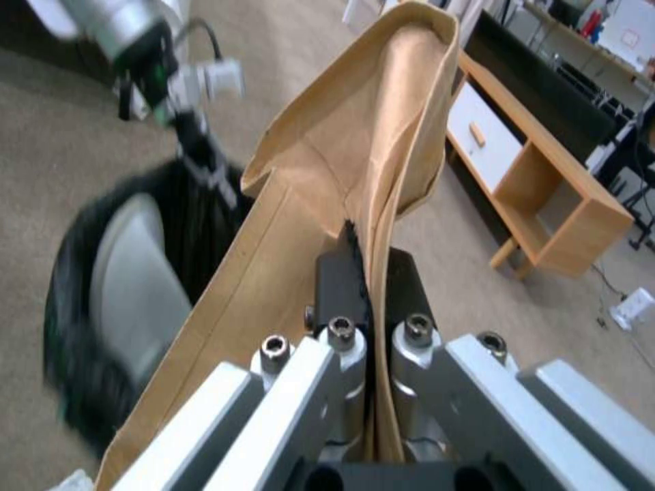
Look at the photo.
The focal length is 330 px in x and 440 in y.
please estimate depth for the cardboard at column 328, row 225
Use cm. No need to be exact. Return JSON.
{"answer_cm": 14}
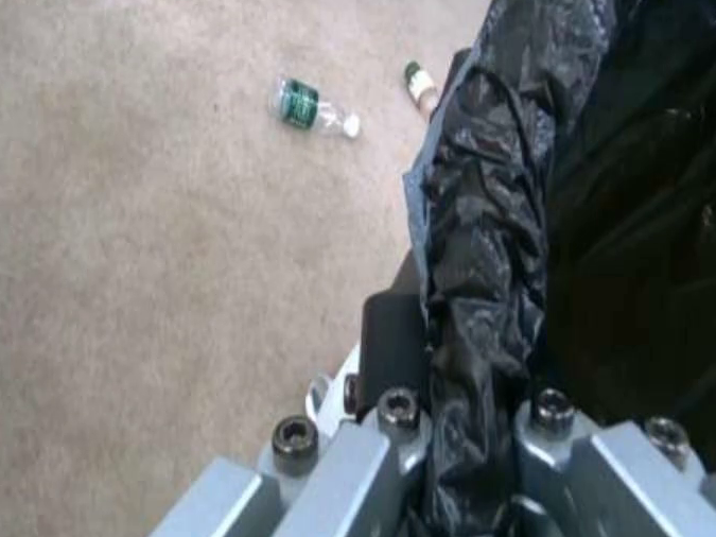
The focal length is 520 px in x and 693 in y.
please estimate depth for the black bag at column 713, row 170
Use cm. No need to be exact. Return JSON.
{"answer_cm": 18}
